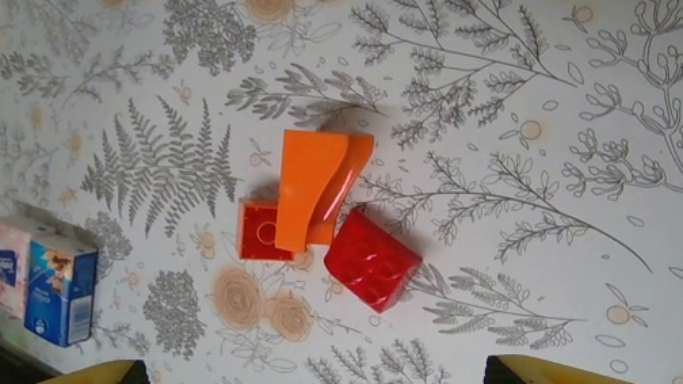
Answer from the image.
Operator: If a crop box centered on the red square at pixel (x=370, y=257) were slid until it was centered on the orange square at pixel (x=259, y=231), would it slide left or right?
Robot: left
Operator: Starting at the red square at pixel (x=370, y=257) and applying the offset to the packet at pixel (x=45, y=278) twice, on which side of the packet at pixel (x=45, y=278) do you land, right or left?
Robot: left
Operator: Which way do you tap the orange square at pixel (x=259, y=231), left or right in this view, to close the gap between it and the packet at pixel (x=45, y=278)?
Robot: left
